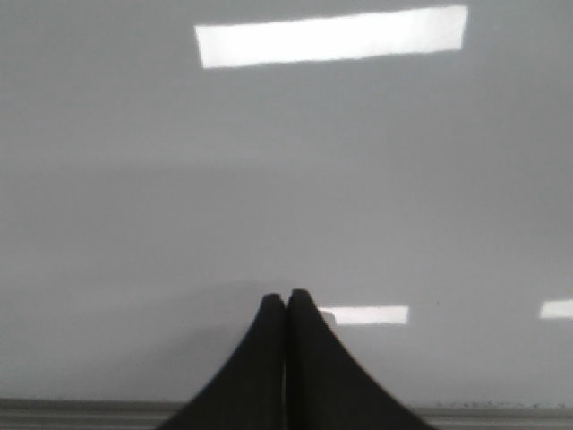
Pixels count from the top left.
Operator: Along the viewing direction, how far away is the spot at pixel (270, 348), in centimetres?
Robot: Roughly 8.6 centimetres.
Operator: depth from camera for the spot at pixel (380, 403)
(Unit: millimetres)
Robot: Roughly 68 millimetres.
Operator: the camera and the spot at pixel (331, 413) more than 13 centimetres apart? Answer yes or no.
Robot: No.
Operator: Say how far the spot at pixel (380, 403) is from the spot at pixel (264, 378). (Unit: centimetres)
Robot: roughly 2.0 centimetres
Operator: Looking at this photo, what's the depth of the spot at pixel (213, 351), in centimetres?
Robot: I'd say 20.0 centimetres.
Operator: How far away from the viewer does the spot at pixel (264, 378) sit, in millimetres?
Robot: Estimated at 75 millimetres.
